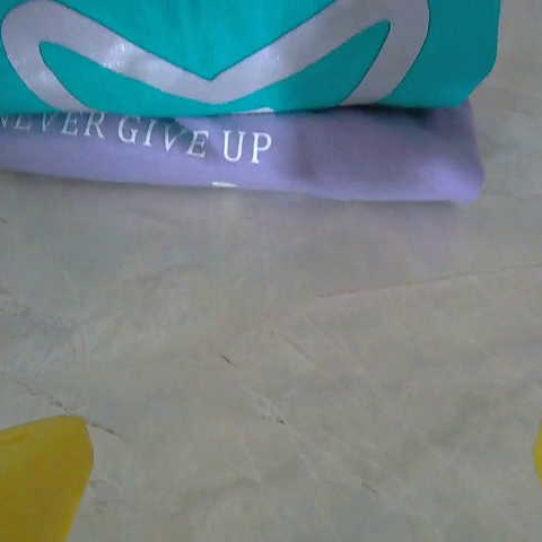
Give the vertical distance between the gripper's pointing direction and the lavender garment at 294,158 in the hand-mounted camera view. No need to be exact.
4 cm up.
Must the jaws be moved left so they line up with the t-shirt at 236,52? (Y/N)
Y.
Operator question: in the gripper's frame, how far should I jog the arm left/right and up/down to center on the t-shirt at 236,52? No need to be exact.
2 cm left; 7 cm up.
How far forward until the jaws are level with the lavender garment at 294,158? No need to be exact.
Approximately 10 cm.
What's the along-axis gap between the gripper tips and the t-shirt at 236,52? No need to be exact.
Approximately 9 cm.
